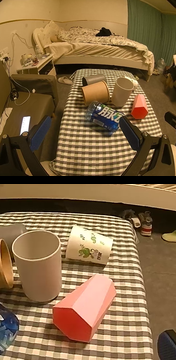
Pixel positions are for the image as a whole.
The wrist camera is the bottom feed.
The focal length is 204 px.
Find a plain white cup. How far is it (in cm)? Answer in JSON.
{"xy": [38, 268], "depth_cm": 27.6}
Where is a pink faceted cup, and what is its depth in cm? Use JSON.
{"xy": [85, 308], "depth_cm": 25.7}
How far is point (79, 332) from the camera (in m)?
0.265
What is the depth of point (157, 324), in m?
0.877
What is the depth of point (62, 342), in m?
0.285
